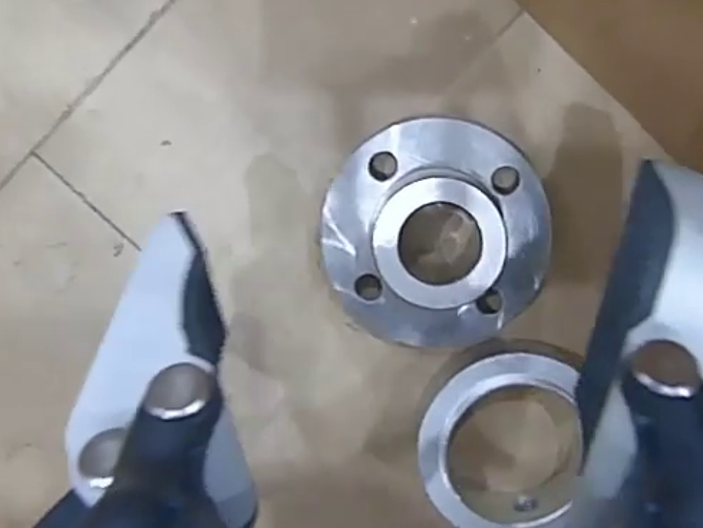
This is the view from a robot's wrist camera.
> I'm about to grab the shiny round metal flange at (435, 233). How wide is it in inches?
2.3
> Let me know the depth of the shiny round metal flange at (435, 233). (in inches)
7.1
